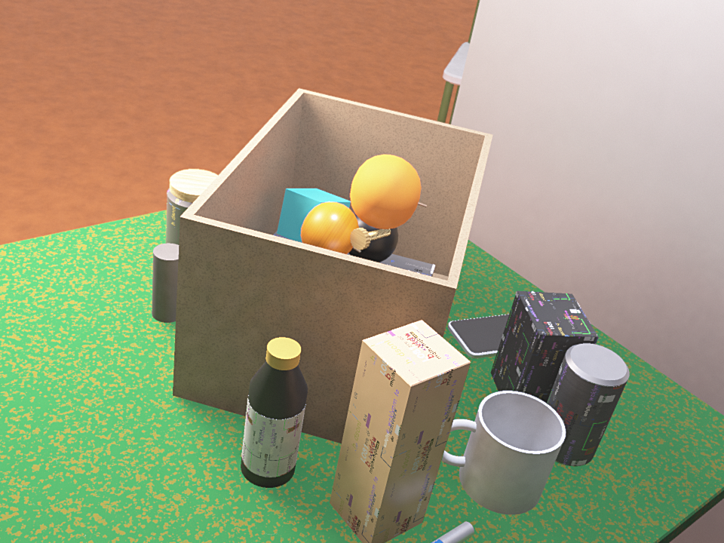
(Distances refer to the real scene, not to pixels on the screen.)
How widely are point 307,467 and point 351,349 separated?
13.2cm

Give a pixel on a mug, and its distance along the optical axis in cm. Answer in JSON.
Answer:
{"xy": [503, 464], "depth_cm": 76.0}

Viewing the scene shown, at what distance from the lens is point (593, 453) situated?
85.9 centimetres

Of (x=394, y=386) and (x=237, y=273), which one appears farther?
(x=237, y=273)

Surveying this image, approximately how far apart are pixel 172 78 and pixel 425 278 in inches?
114.56

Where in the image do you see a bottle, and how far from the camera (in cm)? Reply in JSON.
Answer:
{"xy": [274, 416], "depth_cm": 72.1}

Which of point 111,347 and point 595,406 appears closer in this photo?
point 595,406

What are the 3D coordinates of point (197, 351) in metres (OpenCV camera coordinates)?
(-0.167, 0.082, 0.816)

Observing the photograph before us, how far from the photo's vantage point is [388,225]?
0.89 metres

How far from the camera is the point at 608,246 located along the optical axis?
1.30 metres

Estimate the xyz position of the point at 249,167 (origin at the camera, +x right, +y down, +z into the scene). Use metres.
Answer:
(-0.124, -0.114, 0.887)

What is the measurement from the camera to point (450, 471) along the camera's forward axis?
82.8 cm

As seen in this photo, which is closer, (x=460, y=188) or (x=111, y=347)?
(x=111, y=347)

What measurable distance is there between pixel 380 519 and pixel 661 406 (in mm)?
440

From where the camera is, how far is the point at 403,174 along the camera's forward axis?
34.40 inches

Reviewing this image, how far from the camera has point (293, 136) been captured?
1056 millimetres

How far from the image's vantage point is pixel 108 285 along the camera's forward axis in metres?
1.00

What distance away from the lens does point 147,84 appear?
3271 millimetres

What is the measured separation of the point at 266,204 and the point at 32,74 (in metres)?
2.57
